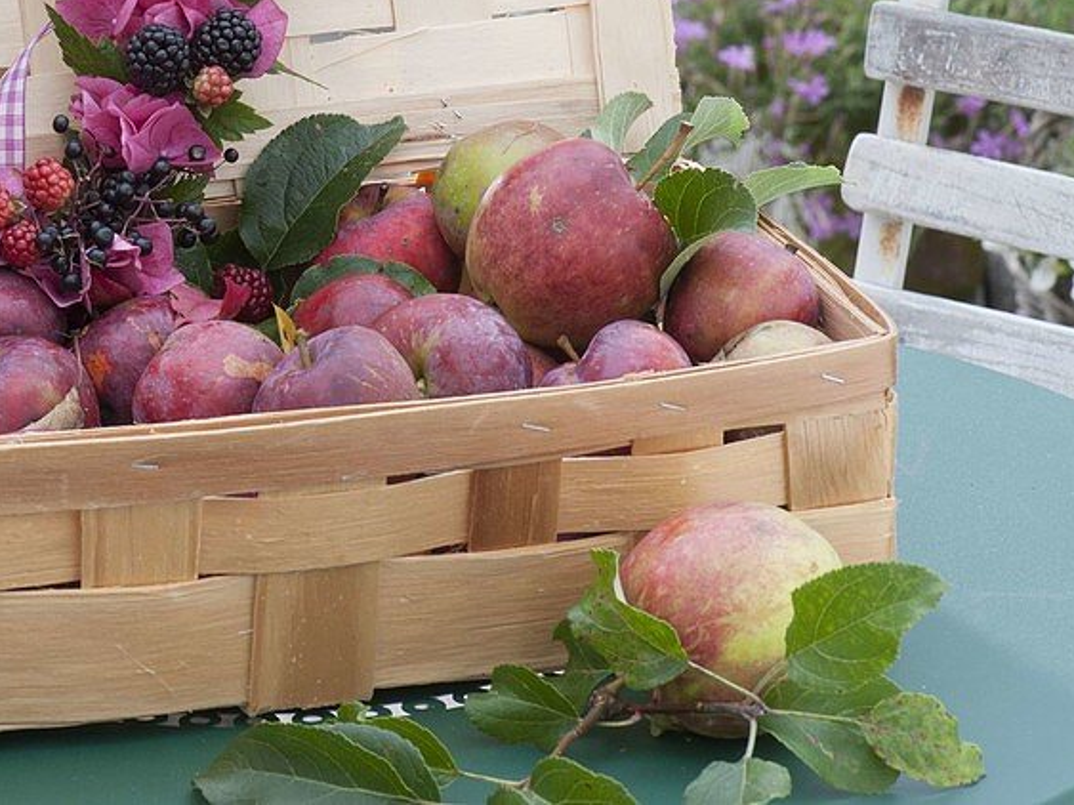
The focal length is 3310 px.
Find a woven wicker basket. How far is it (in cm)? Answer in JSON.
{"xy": [206, 495], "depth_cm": 105.9}
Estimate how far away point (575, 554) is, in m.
1.093
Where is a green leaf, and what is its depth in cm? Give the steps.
Pixel: (315, 767)
Endpoints: (205, 767), (428, 767)
Apparent size = 428 - 205 = 223 px
Physical size ~ 6.9 cm
Depth = focal length * physical size / apparent size = 3310 * 6.9 / 223 = 102.4 cm
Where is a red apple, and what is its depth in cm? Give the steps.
Pixel: (725, 596)
Endpoints: (687, 725), (750, 506)
Apparent size = sqrt((750 - 687)**2 + (725 - 506)**2) = 228 px
Physical size ~ 7.4 cm
Depth = focal length * physical size / apparent size = 3310 * 7.4 / 228 = 107.4 cm
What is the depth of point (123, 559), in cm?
106.2
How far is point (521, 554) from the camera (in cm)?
108.9
